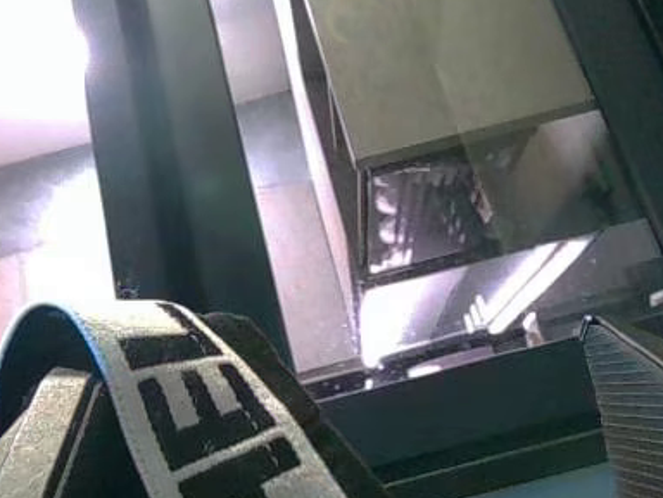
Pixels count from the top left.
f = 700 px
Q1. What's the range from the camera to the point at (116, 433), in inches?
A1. 3.3 inches, roughly.

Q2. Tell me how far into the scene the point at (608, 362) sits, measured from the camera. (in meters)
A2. 0.104 meters from the camera.

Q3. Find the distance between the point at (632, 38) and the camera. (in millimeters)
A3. Its depth is about 674 millimeters.

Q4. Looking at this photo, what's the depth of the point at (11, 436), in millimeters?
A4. Depth: 76 millimeters.

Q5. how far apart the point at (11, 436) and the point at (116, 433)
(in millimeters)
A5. Close to 12 millimeters.

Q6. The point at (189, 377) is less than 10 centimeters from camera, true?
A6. yes

